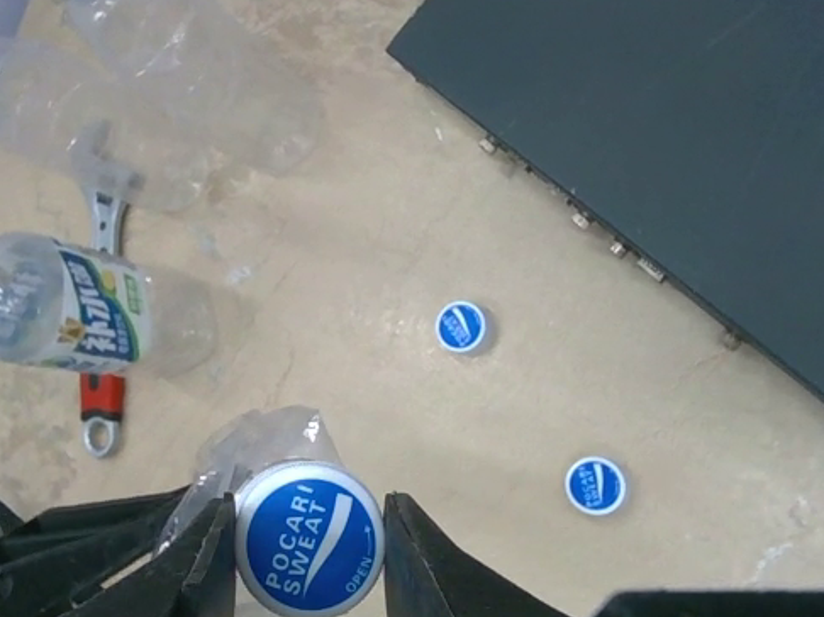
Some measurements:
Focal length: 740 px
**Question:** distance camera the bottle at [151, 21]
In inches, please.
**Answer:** 14.0 inches, roughly.

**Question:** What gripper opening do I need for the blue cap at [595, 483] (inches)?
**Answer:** Roughly 1.1 inches.

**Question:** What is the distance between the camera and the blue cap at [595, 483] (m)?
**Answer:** It's about 0.369 metres away.

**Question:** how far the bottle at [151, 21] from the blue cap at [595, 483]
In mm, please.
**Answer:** I get 317 millimetres.

